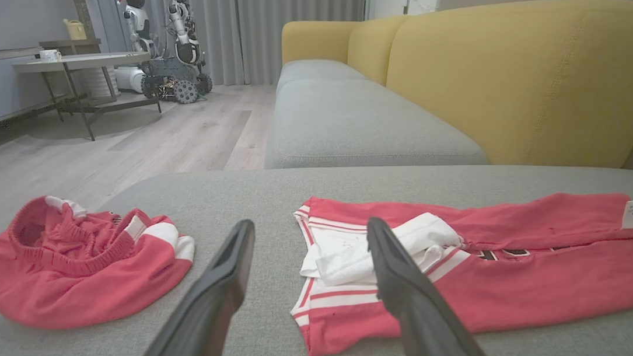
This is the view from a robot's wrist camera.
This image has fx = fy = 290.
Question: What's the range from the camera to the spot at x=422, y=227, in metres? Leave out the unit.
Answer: 0.272

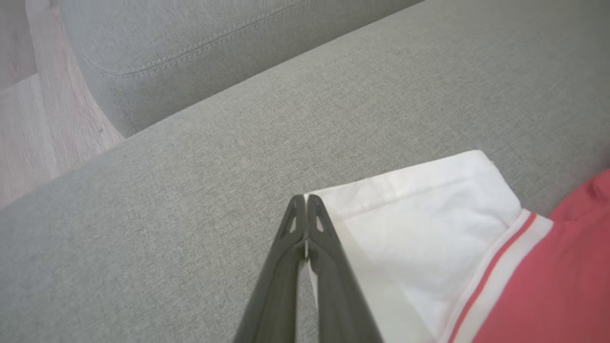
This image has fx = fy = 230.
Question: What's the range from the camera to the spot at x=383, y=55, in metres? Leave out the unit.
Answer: 0.213

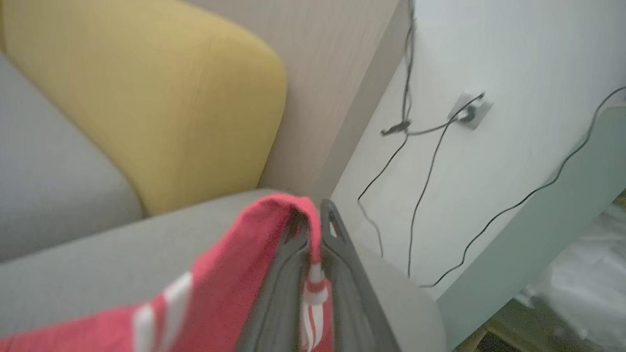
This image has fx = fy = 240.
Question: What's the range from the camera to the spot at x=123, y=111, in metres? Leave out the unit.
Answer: 0.461

